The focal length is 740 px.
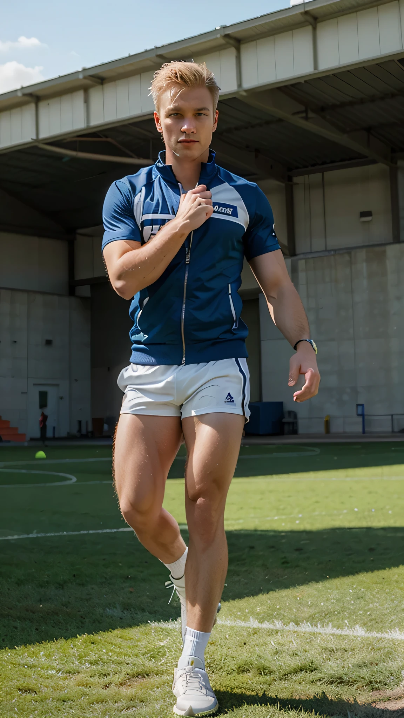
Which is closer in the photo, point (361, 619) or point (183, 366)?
point (183, 366)

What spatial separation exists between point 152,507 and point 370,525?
4.50 meters

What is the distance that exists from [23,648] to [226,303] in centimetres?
185

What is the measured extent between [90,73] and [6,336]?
1777 centimetres

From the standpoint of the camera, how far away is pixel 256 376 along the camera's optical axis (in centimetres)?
3694

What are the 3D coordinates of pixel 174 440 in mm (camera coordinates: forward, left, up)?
(3084, 114, -338)

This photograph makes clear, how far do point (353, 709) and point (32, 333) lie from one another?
3860 cm

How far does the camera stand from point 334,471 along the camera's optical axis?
13.6m

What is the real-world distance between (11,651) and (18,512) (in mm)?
5343

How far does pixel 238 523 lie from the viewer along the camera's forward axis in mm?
7352

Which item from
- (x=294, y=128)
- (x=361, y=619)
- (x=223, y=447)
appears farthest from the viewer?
(x=294, y=128)

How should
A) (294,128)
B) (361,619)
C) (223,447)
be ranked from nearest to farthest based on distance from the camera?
(223,447)
(361,619)
(294,128)

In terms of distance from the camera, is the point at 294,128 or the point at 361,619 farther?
the point at 294,128

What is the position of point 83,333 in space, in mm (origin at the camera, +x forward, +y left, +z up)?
(42938, 6817, 1448)

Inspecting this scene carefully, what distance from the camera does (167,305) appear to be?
3006mm

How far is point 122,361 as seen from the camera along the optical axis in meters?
41.5

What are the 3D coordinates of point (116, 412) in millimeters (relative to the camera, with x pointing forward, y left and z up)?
(41781, 4800, -3026)

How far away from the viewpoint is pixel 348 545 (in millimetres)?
5973

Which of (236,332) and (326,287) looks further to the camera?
(326,287)

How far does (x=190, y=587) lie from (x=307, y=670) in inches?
25.7

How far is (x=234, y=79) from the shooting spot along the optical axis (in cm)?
2302

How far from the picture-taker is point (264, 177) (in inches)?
1324

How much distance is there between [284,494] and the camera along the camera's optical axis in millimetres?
10000
